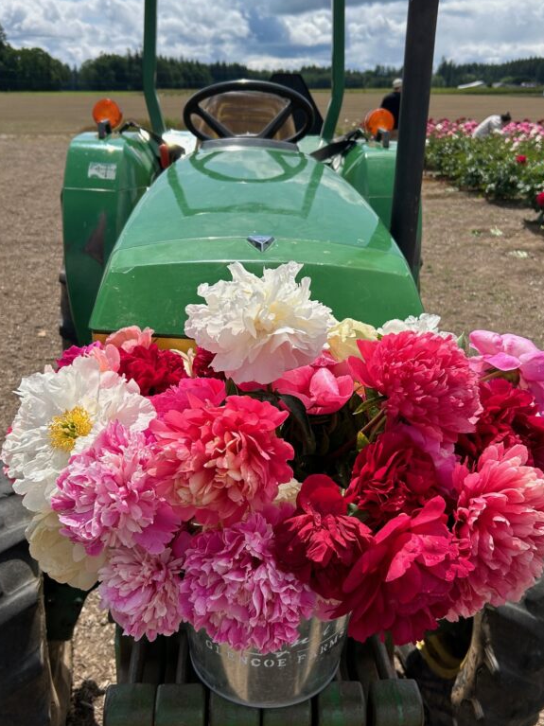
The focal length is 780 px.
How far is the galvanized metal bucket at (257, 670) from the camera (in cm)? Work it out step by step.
Opposite edges: (189, 652), (345, 640)
Real size ~ 28.9 cm
Size in pixels = sqrt((345 - 189)**2 + (652 - 640)**2) = 156 px
Distance from the camera = focal length * real size / size in pixels = 780 * 28.9 / 156 = 144.5 cm
